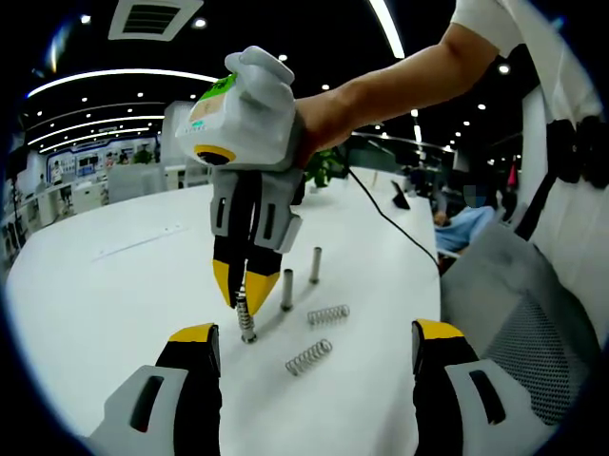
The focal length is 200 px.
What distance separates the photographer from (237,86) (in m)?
0.084

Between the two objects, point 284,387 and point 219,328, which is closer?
point 284,387

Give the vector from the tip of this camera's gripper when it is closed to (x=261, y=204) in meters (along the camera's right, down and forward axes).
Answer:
(-0.043, -0.080, 0.036)

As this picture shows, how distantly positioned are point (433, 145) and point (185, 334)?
596.1cm

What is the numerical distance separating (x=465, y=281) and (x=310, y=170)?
0.627m

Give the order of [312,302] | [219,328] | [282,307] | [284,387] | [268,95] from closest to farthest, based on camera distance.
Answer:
[268,95] → [284,387] → [219,328] → [282,307] → [312,302]

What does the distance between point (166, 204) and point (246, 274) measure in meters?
0.721

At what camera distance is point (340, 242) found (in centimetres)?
47.8

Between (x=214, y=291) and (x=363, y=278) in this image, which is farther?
(x=363, y=278)

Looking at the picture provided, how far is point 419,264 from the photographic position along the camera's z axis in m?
0.403

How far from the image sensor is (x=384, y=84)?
14.6cm

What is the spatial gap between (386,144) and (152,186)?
18.095 ft

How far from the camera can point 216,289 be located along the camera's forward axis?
10.54 inches

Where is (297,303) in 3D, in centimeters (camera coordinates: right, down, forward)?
(-2.0, 9.9, 26.6)

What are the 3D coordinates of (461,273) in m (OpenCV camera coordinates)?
(0.282, 0.077, 0.297)

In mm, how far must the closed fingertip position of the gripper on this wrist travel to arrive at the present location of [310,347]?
104

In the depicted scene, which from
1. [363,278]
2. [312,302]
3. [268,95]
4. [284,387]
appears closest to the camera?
[268,95]

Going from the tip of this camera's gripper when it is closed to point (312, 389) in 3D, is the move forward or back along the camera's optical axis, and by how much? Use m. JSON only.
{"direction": "forward", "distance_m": 0.031}

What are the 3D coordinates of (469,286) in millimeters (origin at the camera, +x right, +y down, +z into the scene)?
(267, 92, 256)

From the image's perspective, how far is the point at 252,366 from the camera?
16.3cm

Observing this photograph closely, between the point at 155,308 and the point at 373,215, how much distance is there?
74.0cm

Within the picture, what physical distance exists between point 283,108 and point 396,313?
0.281m

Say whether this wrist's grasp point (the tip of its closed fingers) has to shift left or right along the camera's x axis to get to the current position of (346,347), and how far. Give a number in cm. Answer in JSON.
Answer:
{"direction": "right", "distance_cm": 3.6}

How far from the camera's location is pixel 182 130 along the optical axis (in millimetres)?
91

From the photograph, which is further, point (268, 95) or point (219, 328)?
point (219, 328)

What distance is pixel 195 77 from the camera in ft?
8.312

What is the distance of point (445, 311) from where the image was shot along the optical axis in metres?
0.280
